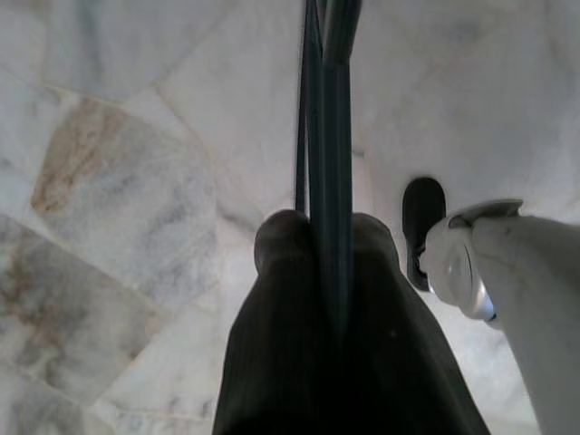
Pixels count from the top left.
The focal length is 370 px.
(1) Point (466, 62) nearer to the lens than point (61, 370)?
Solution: Yes.
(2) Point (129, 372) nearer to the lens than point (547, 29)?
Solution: No.
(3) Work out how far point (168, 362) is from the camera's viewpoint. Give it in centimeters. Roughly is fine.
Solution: About 74 cm.
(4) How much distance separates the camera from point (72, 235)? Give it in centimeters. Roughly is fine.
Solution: About 73 cm.
